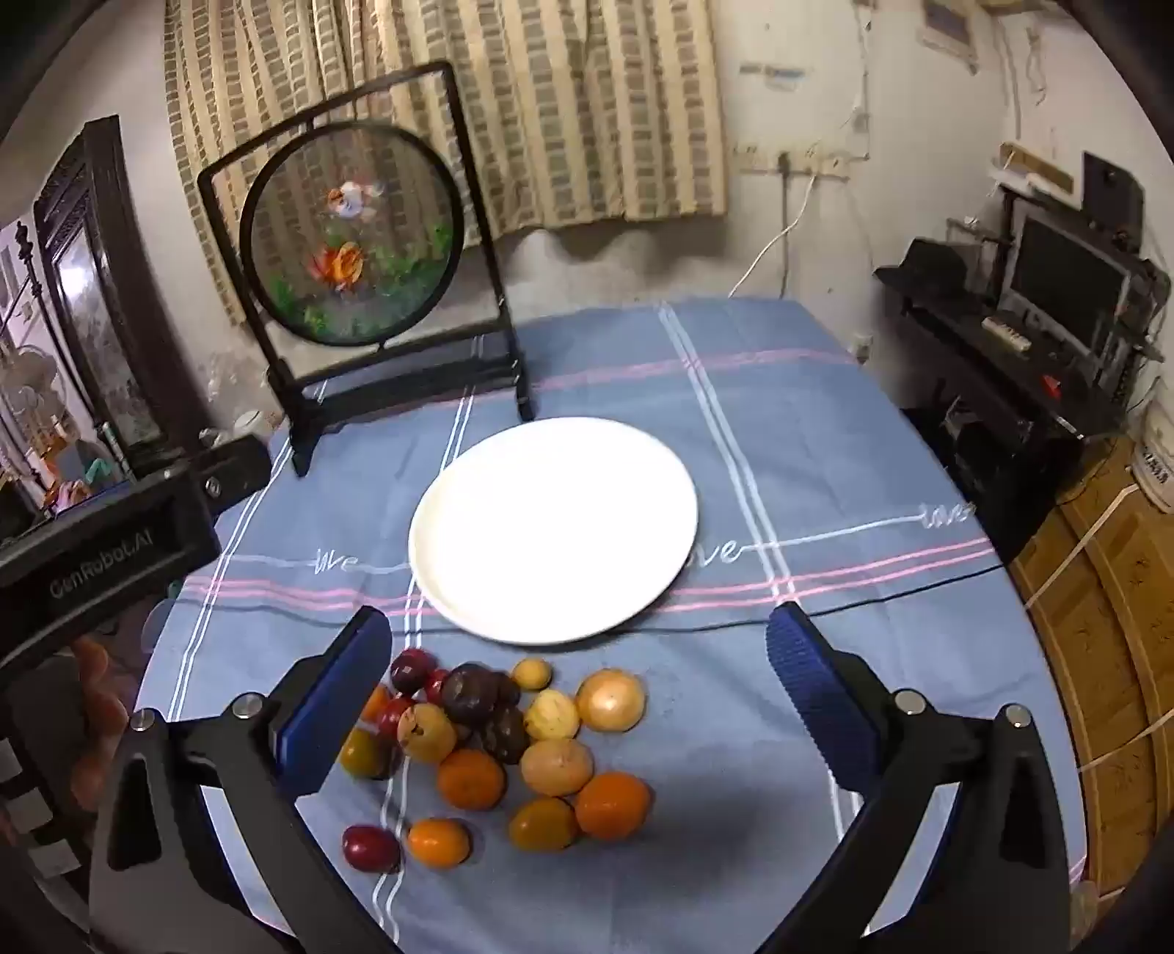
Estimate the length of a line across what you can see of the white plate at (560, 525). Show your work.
True size: about 25.3 cm
Edges: (415, 577), (693, 484)
Size in pixels = sqrt((693 - 415)^2 + (577 - 484)^2) = 293 px
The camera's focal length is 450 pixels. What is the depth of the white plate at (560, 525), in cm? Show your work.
Distance from the camera = focal length * true size / size in pixels = 450 * 25.3 / 293 = 38.9 cm
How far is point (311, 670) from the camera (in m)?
0.076
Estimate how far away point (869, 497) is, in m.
0.365
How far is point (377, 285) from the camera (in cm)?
48.1
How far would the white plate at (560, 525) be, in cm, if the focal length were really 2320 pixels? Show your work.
Distance from the camera = focal length * true size / size in pixels = 2320 * 25.3 / 293 = 200.3 cm
